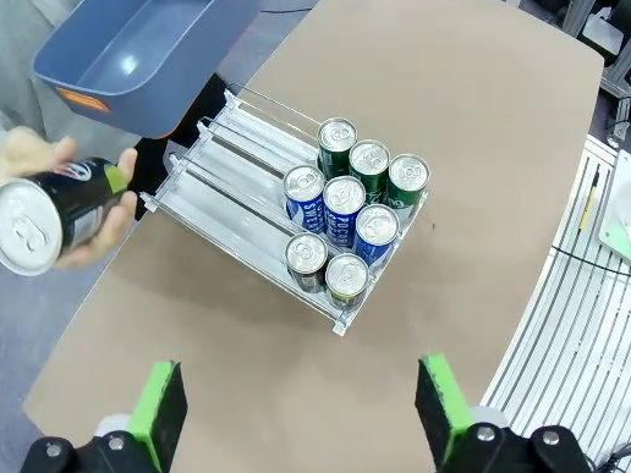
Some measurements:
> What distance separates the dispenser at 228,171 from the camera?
In camera coordinates, the dispenser at 228,171 has a depth of 69.7 cm.
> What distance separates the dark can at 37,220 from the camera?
In camera coordinates, the dark can at 37,220 has a depth of 24.1 cm.
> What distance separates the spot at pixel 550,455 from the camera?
In camera coordinates, the spot at pixel 550,455 has a depth of 8.7 cm.
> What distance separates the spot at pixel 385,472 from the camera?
In camera coordinates, the spot at pixel 385,472 has a depth of 54.5 cm.
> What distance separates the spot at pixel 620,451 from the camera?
In camera coordinates, the spot at pixel 620,451 has a depth of 62.0 cm.
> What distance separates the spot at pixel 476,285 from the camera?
In camera coordinates, the spot at pixel 476,285 has a depth of 62.4 cm.
